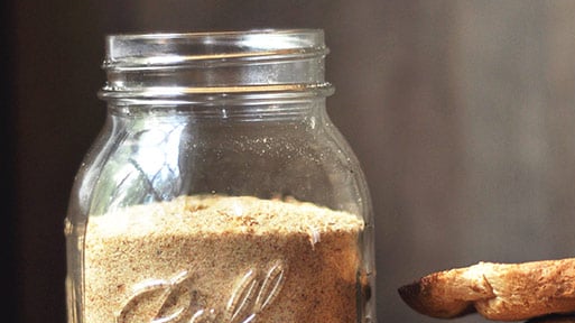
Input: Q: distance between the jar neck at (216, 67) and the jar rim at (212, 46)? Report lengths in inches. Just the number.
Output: 0.3
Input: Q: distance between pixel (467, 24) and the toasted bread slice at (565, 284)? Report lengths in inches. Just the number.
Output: 10.4
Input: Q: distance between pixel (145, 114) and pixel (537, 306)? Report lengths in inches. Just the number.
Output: 5.3
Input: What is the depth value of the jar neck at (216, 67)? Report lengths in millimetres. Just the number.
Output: 655
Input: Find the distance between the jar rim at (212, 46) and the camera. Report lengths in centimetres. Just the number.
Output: 65.3
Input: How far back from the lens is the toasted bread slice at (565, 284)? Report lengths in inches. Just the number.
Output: 24.7
